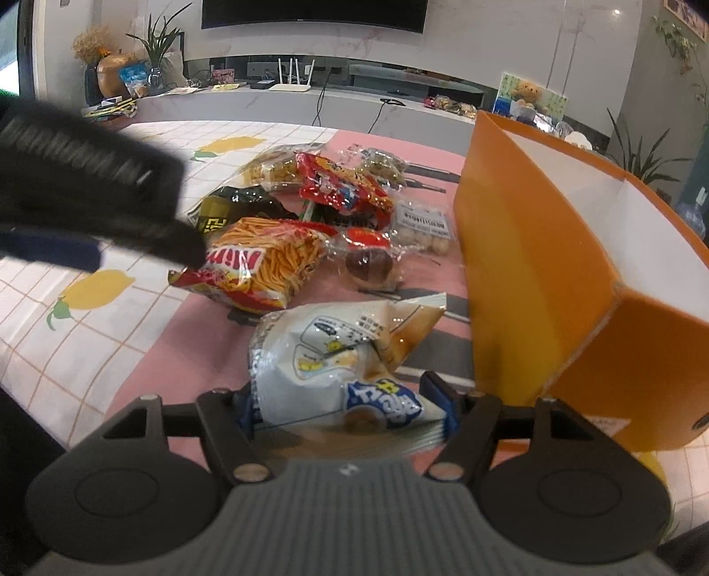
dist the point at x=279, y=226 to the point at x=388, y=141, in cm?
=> 41.4 centimetres
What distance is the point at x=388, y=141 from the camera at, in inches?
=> 20.9 inches
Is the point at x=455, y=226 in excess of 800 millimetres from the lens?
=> No
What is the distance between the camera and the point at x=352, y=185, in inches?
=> 10.8 inches
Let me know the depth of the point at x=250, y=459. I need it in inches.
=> 2.4 inches
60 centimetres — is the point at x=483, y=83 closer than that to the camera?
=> No
